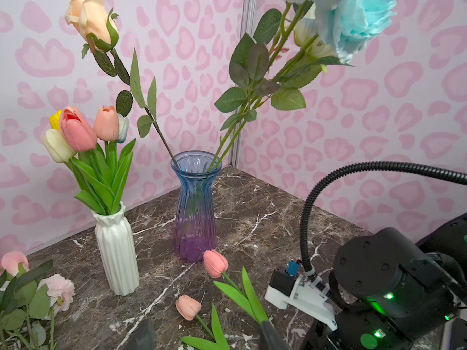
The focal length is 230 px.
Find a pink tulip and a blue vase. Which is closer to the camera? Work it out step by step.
Pink tulip: pixel (80, 135), depth ≈ 26.2 cm
Blue vase: pixel (195, 235), depth ≈ 49.6 cm
Comparison: 26.2 < 49.6
Closer: pink tulip
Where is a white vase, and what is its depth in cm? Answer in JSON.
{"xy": [114, 234], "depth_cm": 37.9}
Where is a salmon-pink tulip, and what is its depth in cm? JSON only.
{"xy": [188, 306], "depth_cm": 40.9}
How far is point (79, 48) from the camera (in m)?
0.490
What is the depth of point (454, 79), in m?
0.490
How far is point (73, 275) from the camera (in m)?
0.495
